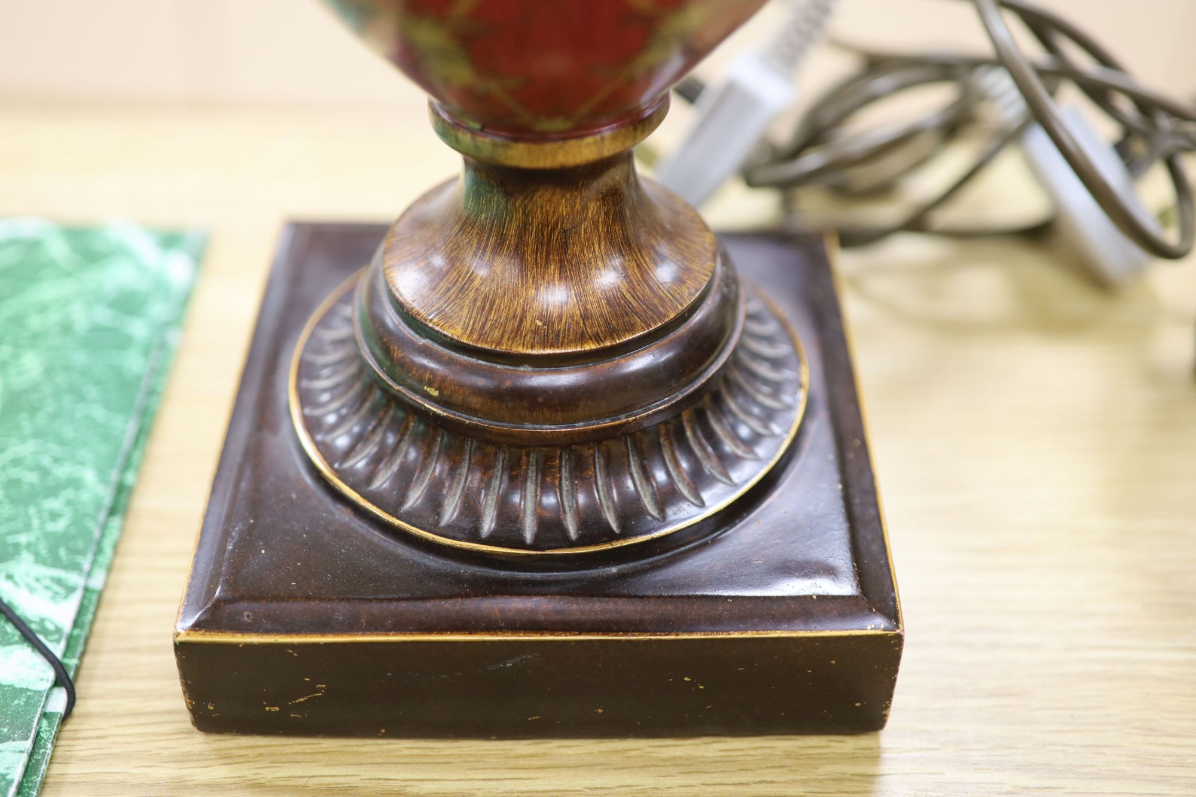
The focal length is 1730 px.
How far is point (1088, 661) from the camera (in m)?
0.352
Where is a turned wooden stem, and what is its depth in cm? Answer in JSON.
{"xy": [549, 259], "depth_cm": 32.2}
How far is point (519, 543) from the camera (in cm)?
32.3
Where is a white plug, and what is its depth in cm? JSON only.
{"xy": [1068, 185], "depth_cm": 43.2}
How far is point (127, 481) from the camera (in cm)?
37.8
